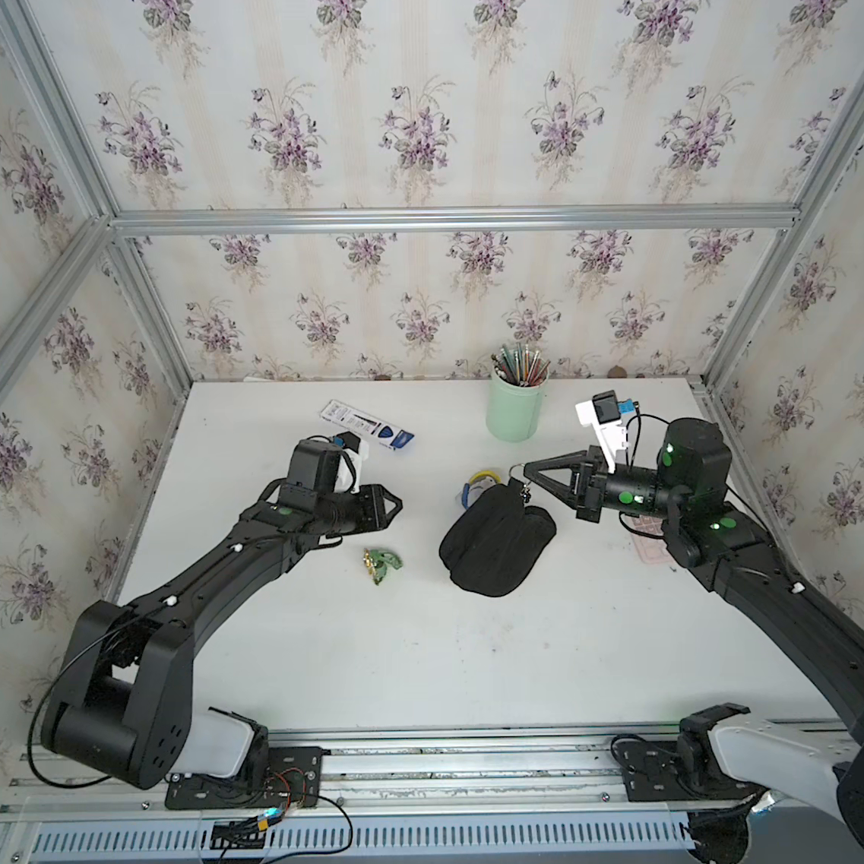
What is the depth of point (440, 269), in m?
1.080
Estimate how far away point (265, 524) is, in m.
0.620
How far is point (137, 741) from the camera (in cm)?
42.0
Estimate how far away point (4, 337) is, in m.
0.737
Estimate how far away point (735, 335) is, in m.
1.161
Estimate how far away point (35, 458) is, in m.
0.808
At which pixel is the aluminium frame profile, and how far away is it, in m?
(117, 220), 0.950 m
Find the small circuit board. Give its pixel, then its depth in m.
(248, 833), 0.724 m
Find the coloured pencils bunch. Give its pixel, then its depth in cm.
(523, 368), 107.1 cm
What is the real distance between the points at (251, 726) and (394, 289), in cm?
79.2
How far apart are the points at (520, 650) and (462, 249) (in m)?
0.713
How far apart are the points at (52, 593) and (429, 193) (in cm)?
88.7
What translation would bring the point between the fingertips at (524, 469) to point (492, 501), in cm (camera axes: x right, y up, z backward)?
-3.7, -4.4, -3.6
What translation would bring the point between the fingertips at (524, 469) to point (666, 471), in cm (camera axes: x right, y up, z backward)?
14.0, 0.5, 9.8
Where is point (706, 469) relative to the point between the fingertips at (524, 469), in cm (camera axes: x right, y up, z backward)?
16.3, 1.1, 14.1
